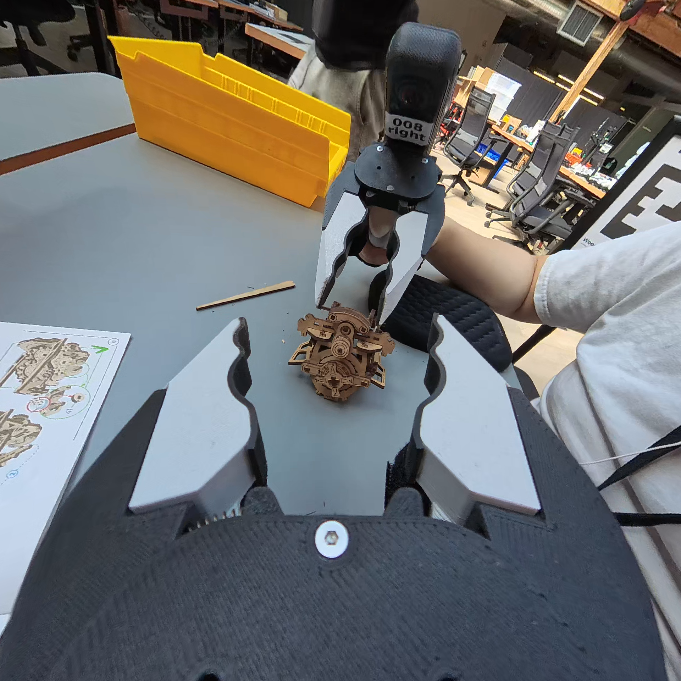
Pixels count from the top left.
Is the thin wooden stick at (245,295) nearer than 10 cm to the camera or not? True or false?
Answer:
false
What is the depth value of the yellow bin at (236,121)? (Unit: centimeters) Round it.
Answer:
Maybe 37 cm.
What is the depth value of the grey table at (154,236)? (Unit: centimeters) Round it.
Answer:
Roughly 29 cm.
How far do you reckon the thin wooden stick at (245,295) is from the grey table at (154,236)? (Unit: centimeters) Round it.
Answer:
It's about 12 cm.
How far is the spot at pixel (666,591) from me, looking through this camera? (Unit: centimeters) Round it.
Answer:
21 cm.
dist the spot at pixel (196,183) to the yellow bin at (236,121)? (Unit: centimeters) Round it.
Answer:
It's about 10 cm.
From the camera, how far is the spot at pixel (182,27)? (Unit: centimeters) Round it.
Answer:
That's 269 cm.
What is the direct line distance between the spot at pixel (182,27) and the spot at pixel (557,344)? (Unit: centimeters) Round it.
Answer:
About 430 cm apart.
